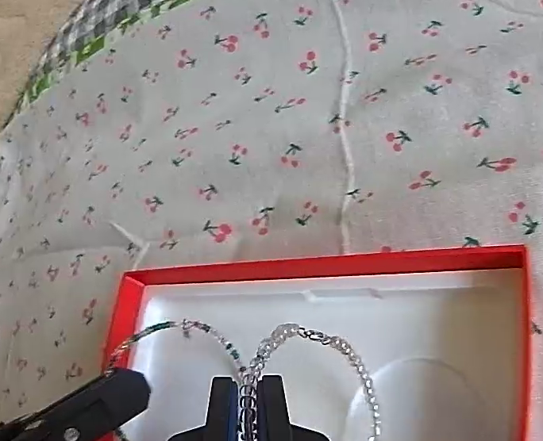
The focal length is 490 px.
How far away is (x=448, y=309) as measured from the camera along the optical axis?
0.159 meters

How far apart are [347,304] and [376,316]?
0.042 ft

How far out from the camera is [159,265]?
0.282 m

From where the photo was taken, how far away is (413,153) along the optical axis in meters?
0.232

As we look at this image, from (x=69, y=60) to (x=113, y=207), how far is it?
0.191 metres

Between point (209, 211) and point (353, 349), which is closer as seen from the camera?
point (353, 349)

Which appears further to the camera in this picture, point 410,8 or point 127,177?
point 127,177

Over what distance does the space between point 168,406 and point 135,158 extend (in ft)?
0.600

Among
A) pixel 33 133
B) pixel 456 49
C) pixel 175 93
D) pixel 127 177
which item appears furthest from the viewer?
pixel 33 133

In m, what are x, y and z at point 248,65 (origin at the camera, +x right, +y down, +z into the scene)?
(-0.014, -0.105, 0.319)

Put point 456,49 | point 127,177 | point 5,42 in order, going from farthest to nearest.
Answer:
point 5,42
point 127,177
point 456,49

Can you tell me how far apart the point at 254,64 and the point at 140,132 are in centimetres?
9.9

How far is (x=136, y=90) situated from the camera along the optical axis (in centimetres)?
36.4

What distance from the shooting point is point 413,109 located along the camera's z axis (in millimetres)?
232

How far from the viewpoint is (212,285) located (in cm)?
21.1

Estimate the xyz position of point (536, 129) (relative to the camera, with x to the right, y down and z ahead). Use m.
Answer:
(0.122, -0.044, 0.200)

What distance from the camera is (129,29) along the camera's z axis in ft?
1.202

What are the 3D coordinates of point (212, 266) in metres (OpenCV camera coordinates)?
(-0.024, 0.019, 0.200)

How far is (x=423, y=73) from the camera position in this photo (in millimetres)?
234

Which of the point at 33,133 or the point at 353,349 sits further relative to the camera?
the point at 33,133

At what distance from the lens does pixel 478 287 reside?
15.5 centimetres

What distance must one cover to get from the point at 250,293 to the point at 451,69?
0.147m

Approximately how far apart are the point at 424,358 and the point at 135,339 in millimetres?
127
